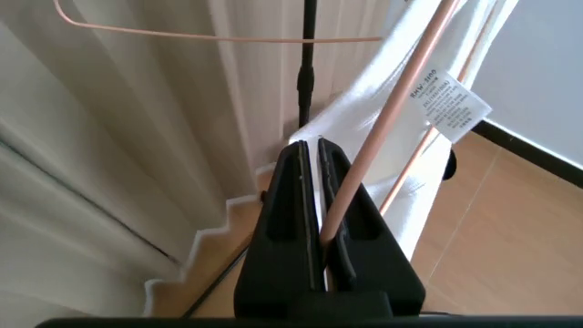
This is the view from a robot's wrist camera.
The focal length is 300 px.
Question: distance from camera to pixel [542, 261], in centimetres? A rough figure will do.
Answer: 117 centimetres.

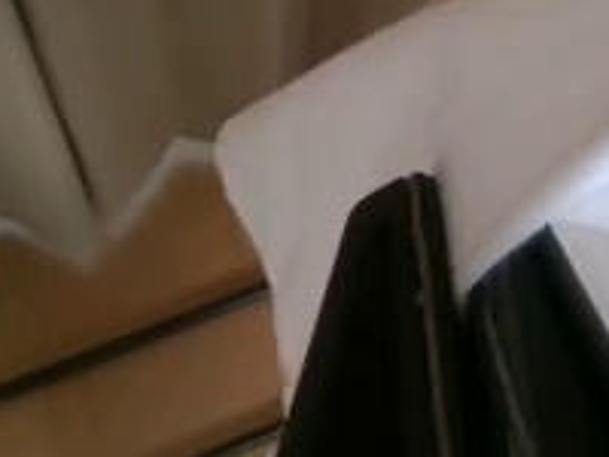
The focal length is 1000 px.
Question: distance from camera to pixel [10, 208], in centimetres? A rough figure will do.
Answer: 112 centimetres.

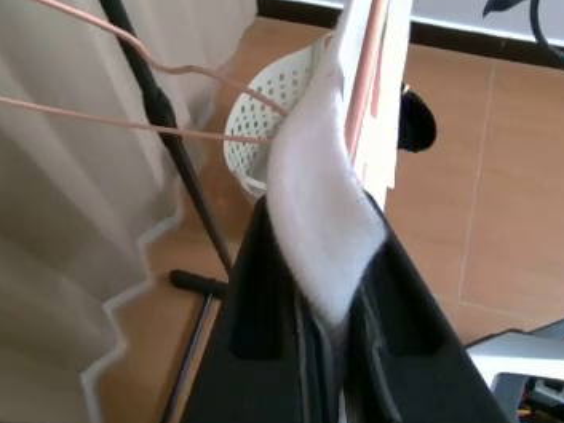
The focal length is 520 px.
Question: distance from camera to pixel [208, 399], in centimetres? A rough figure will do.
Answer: 8 centimetres.

